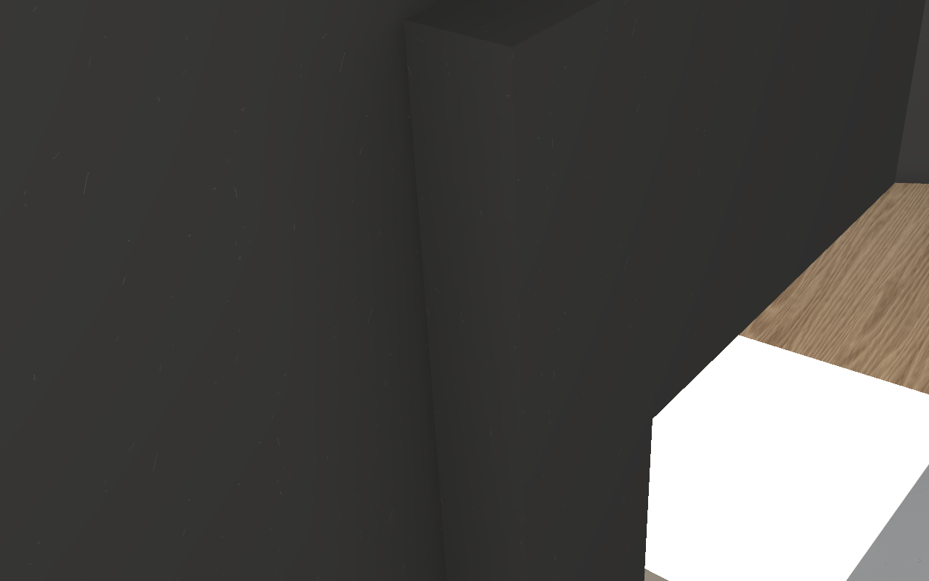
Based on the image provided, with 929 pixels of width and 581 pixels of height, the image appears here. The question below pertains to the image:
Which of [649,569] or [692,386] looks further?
[692,386]

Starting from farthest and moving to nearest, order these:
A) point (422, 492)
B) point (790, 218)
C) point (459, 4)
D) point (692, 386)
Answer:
point (692, 386), point (790, 218), point (422, 492), point (459, 4)

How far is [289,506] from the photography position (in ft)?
0.798

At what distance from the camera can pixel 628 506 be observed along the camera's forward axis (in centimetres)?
31.3

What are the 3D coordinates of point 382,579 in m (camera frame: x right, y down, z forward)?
(-0.019, 0.068, 0.280)

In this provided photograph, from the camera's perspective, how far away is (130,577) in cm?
21.3

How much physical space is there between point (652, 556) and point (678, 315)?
156mm

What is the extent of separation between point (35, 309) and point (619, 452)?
0.161 m

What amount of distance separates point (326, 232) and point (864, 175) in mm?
299

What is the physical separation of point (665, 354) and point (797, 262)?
94 millimetres

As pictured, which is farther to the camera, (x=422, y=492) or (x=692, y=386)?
(x=692, y=386)

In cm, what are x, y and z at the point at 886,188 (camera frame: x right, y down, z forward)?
(17.2, -4.2, 48.8)

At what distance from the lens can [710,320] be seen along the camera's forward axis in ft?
1.266

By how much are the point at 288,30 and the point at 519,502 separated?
11.9 centimetres

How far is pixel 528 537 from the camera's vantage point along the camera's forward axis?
273 mm

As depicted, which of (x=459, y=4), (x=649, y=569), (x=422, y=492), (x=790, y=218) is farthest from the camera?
(x=649, y=569)

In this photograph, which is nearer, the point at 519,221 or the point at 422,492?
the point at 519,221

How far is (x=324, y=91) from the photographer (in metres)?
0.213

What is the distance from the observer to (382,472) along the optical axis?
10.45 inches

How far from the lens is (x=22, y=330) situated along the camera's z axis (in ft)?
0.585

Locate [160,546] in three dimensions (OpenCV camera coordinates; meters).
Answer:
(-0.055, 0.046, 0.217)

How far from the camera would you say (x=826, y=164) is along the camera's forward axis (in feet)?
1.391
